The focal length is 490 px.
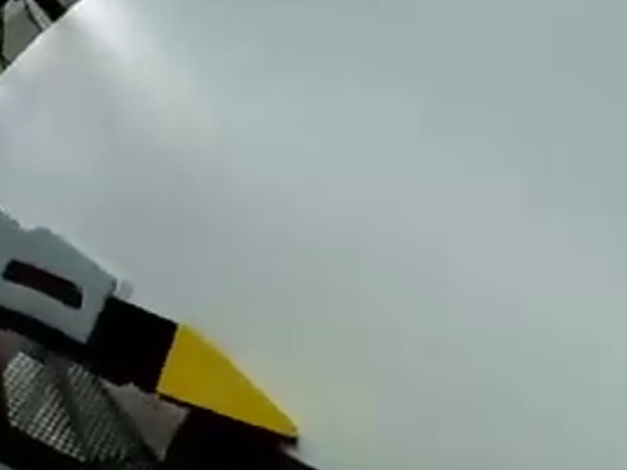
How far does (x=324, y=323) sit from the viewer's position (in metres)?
0.177

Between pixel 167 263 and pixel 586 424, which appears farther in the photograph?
pixel 167 263

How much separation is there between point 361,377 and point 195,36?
322mm

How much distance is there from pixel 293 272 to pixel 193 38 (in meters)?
0.266

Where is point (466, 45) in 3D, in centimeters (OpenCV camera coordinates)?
(7.8, -10.7, 24.6)

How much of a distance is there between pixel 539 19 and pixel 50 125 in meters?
0.392

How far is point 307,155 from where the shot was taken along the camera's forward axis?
0.768ft

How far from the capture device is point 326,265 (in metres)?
0.192

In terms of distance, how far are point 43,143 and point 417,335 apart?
371mm

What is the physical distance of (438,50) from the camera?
25.1cm

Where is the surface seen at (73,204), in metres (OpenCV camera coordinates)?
(-0.155, -0.028, 0.298)

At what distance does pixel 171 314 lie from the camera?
0.207 meters

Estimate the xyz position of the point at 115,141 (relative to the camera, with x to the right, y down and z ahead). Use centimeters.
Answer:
(-13.5, -7.1, 32.1)

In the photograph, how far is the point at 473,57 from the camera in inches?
9.39

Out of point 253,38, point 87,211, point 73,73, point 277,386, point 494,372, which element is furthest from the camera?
point 73,73

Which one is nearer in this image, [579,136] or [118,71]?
[579,136]

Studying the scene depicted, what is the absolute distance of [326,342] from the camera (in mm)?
173

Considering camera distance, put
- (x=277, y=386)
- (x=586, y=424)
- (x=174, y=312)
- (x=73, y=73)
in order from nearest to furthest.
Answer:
(x=586, y=424)
(x=277, y=386)
(x=174, y=312)
(x=73, y=73)

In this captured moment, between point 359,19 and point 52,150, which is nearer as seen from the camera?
point 359,19

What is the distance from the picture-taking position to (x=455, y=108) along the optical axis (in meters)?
0.219

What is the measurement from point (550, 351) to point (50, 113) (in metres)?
0.459

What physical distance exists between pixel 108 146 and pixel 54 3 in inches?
25.89

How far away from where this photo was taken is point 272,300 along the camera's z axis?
0.192m
